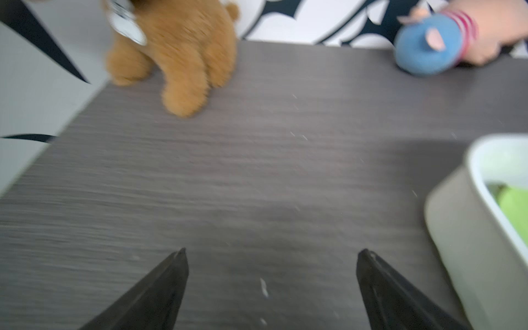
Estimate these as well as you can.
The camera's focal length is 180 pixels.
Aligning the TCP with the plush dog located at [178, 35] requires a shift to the left.
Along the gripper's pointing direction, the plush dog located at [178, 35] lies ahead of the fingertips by seventeen centimetres.
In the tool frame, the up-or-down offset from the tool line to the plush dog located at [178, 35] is eleven centimetres up.
